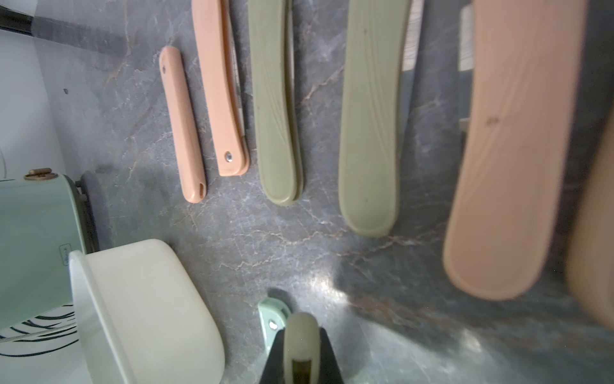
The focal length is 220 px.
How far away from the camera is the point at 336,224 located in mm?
100

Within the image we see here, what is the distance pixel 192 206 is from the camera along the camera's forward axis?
0.177 metres

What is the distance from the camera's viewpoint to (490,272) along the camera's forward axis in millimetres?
62

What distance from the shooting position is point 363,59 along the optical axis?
72 mm

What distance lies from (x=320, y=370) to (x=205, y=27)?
0.507 feet

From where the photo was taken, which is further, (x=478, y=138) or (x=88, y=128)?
(x=88, y=128)

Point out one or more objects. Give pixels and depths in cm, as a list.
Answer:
- olive knife (300, 332): 7.4 cm

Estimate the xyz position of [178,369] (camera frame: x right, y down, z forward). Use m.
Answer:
(-0.083, 0.113, 0.146)

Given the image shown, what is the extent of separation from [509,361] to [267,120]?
12.2cm

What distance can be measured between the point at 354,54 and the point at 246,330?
0.178 m

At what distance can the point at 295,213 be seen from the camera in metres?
0.114

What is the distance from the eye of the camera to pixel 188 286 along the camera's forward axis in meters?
0.188

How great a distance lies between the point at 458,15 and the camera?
0.064 m

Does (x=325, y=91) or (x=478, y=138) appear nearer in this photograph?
(x=478, y=138)

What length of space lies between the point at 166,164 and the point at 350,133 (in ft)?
0.587

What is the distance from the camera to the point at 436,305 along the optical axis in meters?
0.081

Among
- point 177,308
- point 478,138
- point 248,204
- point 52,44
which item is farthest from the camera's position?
point 52,44

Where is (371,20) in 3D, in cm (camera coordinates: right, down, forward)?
(2.3, -5.2, 7.0)
